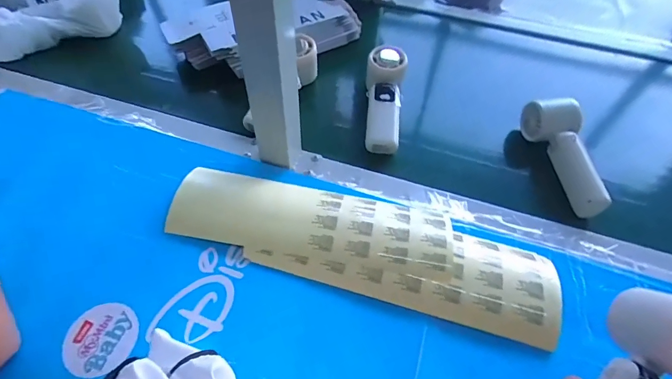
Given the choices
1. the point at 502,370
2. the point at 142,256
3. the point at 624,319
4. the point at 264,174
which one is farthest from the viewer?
the point at 264,174

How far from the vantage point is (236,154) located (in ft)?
1.534

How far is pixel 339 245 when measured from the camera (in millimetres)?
367

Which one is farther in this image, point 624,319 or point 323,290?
point 323,290

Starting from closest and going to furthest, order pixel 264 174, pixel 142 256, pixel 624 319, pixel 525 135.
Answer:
pixel 624 319
pixel 142 256
pixel 264 174
pixel 525 135

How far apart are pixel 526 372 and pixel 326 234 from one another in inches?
8.62

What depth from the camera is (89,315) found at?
34.1cm

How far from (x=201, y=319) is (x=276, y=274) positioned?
0.080 metres

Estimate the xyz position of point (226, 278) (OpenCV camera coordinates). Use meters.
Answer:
(-0.110, 0.089, 0.366)

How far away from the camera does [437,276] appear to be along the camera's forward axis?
0.350 meters

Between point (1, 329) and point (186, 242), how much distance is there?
163mm

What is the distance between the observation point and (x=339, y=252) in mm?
365

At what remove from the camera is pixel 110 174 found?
0.432 m

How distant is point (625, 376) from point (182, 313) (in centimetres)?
35.9

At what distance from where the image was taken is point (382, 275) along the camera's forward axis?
35.7 cm

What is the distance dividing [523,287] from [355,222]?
0.171m

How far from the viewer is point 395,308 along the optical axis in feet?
1.143

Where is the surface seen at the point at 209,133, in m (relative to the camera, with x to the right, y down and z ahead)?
(-0.170, -0.074, 0.489)

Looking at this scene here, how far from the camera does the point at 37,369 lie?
0.316m

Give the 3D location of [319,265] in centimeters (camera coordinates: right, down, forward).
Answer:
(-1.7, 7.5, 36.6)

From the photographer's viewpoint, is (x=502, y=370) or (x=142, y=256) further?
(x=142, y=256)

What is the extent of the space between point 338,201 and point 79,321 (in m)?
0.270

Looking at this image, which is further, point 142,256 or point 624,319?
point 142,256
